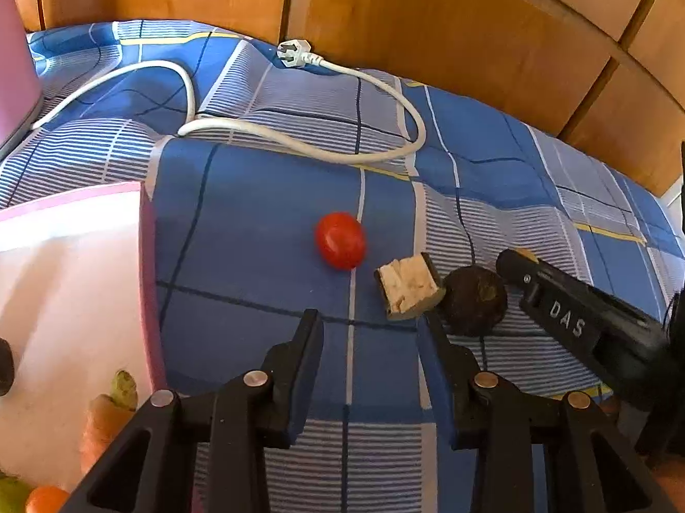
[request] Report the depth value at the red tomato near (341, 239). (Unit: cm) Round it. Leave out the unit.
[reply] 16
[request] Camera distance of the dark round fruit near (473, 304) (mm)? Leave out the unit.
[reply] 158
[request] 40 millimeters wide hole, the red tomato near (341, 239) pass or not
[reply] Yes.
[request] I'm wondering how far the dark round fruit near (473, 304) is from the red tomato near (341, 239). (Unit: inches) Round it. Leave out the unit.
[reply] 3
